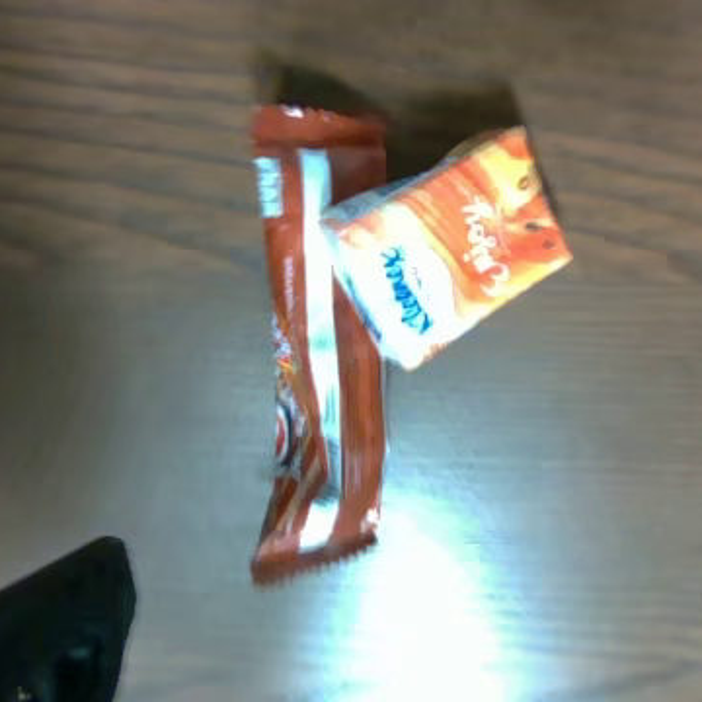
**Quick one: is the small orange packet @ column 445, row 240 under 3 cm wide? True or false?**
false

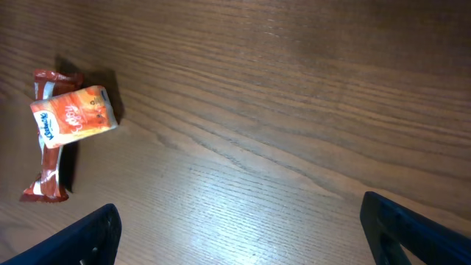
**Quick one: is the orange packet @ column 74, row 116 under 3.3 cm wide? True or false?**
false

